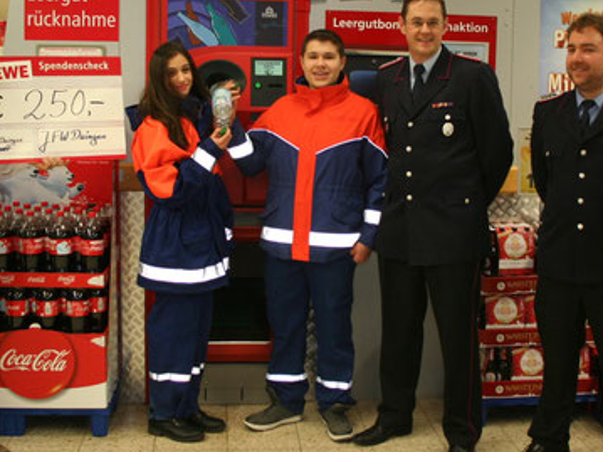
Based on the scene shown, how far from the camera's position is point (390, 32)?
395 centimetres

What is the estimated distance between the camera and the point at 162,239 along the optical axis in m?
3.41

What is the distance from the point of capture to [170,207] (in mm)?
3368

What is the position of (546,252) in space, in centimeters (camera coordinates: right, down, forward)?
(92, 10, 307)

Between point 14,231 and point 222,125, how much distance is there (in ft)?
3.47

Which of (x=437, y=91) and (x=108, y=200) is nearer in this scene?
(x=437, y=91)

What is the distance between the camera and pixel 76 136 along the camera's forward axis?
11.4 ft

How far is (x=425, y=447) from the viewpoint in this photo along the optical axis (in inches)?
139

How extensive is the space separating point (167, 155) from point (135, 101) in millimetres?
712

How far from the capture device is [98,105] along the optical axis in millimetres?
3498

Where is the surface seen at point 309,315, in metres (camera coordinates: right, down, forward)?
(0.04, 0.42, 3.96)

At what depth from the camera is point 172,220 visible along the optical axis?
11.2 feet

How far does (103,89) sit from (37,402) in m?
1.35

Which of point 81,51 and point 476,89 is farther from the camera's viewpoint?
point 81,51

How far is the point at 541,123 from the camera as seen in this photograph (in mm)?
3161

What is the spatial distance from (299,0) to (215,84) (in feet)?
1.98

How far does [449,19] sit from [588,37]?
1180 millimetres

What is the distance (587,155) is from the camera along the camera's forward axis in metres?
2.94

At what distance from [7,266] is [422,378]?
6.61 ft

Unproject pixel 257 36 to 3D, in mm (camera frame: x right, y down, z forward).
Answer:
(-205, -891, 3829)
